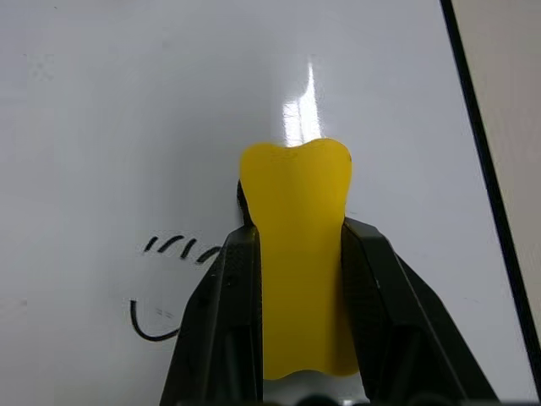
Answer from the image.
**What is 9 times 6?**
9 times 6 is 54.

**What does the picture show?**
A black gripper holds a yellow, bone-shaped object over a glossy white surface with a few dark pen strokes on it.

**please estimate depth for the point at column 123, row 386
(in mm)**
Looks like 101 millimeters.

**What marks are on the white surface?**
There are a few short dark strokes and a curved line below them.

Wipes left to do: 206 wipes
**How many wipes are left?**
There are 206 wipes left.

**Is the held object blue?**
No, the held object is yellow.

